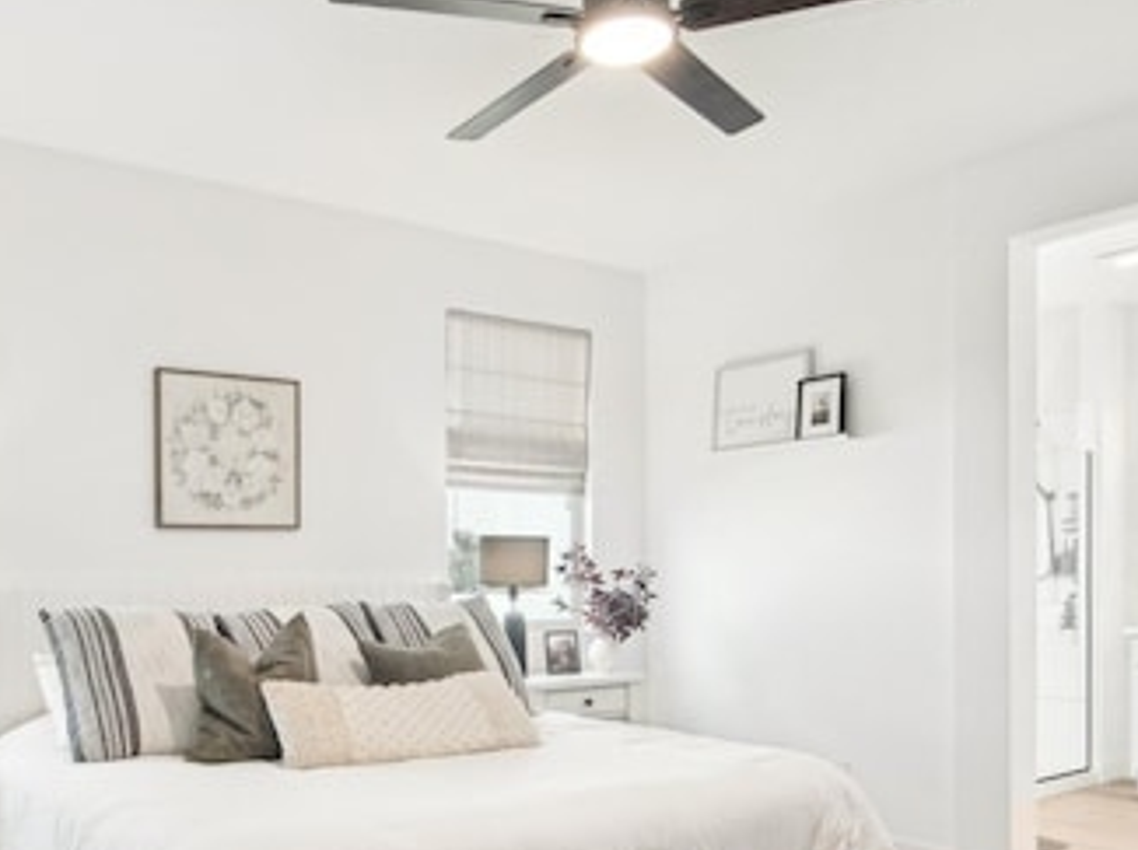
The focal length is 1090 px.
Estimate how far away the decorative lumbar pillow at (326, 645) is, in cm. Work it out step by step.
Opposite edges: (320, 606), (345, 684)
Real size ≈ 27.5 cm
Size in pixels = sqrt((345 - 320)^2 + (684 - 606)^2) = 82 px
Distance from the camera = focal length * real size / size in pixels = 1090 * 27.5 / 82 = 365.5 cm
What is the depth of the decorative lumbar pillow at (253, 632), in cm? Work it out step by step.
Opposite edges: (214, 624), (284, 624)
Real size ≈ 23.7 cm
Size in pixels = 284 - 214 = 70 px
Distance from the camera = focal length * real size / size in pixels = 1090 * 23.7 / 70 = 369.0 cm
